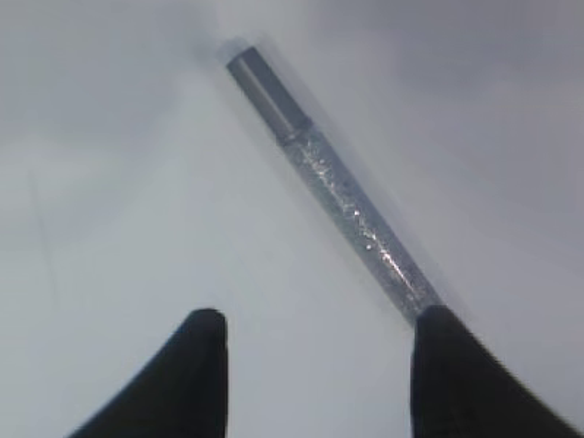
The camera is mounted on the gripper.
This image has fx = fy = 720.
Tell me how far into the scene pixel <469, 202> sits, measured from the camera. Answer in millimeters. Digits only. 259
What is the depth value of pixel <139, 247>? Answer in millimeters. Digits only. 245
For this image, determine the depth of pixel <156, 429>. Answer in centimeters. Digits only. 8.4
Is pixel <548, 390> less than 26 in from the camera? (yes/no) yes
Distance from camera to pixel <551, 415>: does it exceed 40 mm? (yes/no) yes
